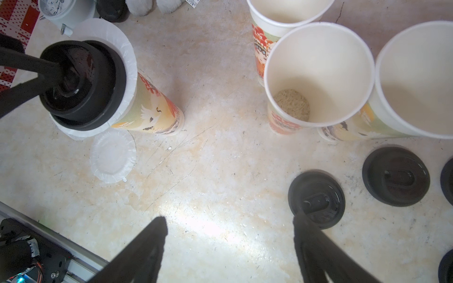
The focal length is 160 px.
If only the right half of the picture were kept, would the cup be cropped out?
Answer:
no
Pulled directly away from the camera, would the cup lead the way ahead of the black round plastic lid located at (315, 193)?
Answer:
no
Relative to the gripper in the camera image, which side does the cup occupy, right or left?
Answer:
right
Sorting objects by depth in ascending order, with depth measured from the camera, which comes first, the cup or the black round plastic lid?
Answer:
the cup
